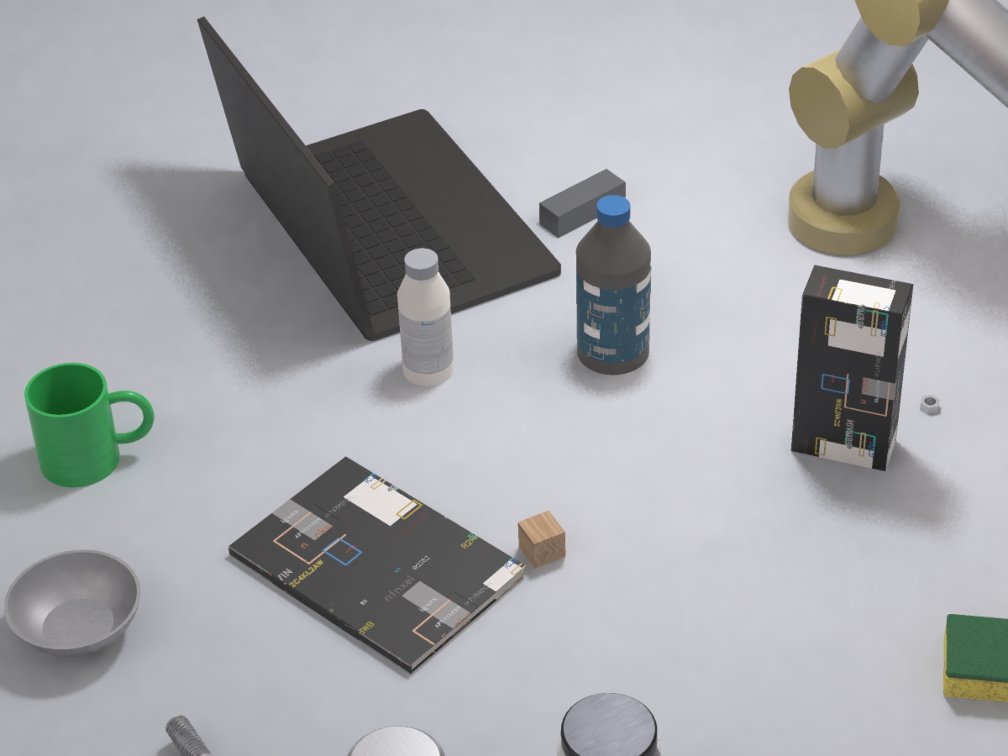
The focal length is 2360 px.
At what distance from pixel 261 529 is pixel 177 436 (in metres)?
0.160

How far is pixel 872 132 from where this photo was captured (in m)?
2.247

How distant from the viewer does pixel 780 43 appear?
259.9 centimetres

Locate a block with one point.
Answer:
(579, 202)

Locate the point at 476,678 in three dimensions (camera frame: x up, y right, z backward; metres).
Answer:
(-0.245, -0.022, -1.920)

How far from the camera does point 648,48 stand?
102.31 inches

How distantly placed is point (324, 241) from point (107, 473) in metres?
0.302

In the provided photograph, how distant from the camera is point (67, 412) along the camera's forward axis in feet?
6.994

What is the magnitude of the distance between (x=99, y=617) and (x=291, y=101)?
763 millimetres

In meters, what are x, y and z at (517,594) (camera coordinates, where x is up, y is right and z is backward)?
(-0.183, 0.011, -1.989)

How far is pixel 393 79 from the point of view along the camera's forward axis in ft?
8.424

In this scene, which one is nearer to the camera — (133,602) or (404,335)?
(133,602)

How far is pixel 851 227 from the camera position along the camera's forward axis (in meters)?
2.293

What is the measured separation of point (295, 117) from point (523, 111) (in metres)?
0.244

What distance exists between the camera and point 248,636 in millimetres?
1962

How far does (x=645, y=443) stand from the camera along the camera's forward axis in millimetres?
2123

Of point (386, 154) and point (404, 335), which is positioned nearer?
point (404, 335)
